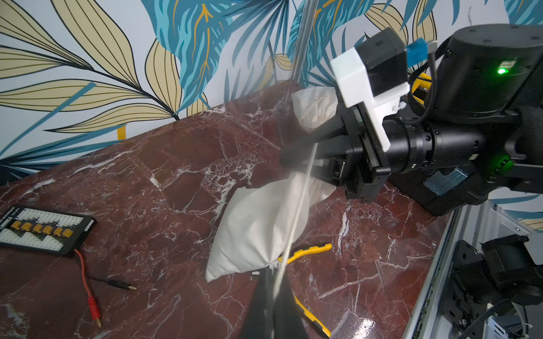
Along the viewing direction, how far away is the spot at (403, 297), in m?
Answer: 0.383 m
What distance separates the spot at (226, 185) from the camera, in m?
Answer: 0.469 m
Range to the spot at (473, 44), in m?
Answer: 0.149 m
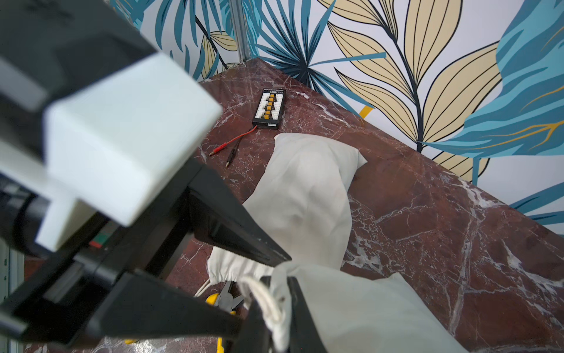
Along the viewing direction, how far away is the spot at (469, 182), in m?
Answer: 0.399 m
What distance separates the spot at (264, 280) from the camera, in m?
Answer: 0.089 m
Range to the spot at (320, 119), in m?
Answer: 0.513 m
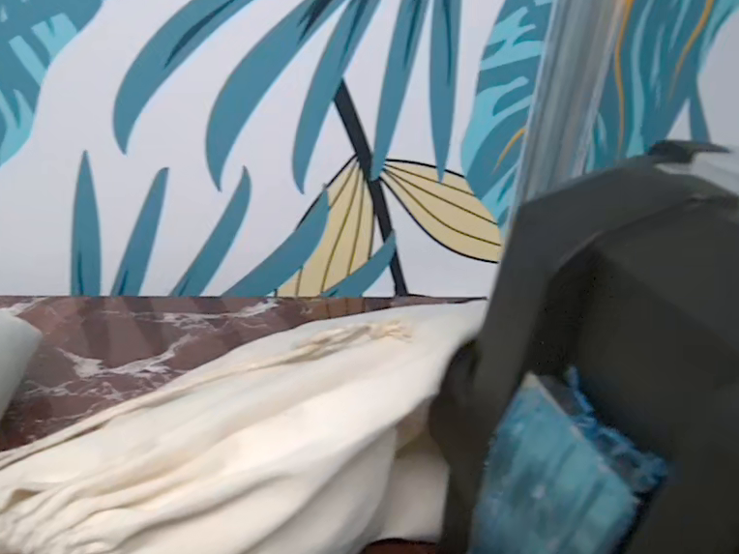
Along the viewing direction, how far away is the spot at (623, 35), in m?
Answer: 0.492 m
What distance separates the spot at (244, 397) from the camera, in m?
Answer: 0.201 m
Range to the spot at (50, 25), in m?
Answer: 0.434 m
